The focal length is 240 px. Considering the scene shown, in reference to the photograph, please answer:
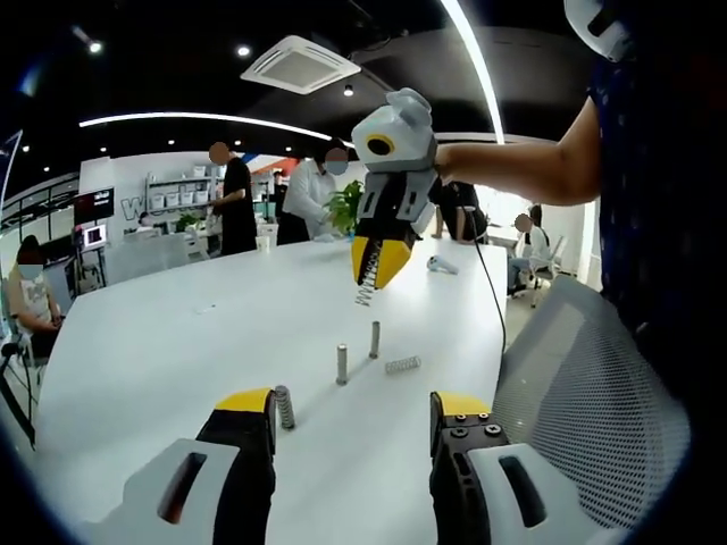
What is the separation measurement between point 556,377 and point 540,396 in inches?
1.16

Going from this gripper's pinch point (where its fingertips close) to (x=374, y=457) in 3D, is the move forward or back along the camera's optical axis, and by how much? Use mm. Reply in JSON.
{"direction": "forward", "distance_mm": 71}

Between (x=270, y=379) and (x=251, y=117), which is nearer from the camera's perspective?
(x=270, y=379)

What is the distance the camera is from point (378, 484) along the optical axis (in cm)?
15.6

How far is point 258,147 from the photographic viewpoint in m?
4.849

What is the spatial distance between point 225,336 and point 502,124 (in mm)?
4862

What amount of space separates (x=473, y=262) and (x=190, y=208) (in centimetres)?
591.2

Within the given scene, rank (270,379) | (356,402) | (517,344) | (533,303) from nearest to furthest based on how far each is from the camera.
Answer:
(356,402) → (270,379) → (517,344) → (533,303)

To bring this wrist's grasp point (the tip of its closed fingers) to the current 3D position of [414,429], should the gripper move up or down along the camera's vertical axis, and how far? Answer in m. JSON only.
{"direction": "down", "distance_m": 0.101}

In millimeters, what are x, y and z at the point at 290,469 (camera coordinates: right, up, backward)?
(-64, -174, -165)

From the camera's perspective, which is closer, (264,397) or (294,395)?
(264,397)

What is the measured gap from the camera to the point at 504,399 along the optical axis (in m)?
0.253

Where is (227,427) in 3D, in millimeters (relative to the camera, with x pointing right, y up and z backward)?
(-49, -54, -67)

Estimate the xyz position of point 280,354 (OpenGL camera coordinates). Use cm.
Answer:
(-12.5, -11.5, -35.1)

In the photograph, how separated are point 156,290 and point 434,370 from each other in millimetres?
852

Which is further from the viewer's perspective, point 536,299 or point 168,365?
point 536,299

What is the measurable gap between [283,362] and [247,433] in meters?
0.283

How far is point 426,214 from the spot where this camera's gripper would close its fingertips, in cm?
17.6

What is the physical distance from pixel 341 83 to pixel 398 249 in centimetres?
391.9

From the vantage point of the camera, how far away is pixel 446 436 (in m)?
0.069

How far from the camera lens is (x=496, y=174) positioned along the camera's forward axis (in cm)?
25.6

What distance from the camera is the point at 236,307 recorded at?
1.691ft

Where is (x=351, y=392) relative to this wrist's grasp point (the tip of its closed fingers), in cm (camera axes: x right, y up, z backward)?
(-1.3, -8.0, -16.5)

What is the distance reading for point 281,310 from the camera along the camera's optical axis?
0.510 m

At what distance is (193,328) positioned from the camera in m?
0.398

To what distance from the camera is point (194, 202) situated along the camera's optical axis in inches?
176.27

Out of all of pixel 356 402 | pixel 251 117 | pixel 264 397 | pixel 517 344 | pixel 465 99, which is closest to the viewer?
pixel 264 397
